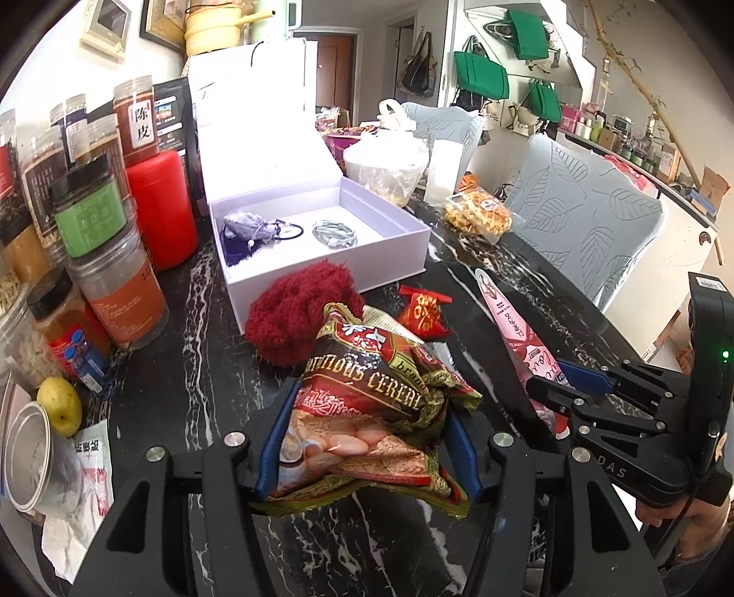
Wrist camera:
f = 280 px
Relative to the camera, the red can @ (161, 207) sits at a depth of twenty-seven centimetres.
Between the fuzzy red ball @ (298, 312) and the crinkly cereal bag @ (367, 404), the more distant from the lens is the fuzzy red ball.
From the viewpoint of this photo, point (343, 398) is eight centimetres away.
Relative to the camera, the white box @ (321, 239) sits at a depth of thirty-eight centimetres.
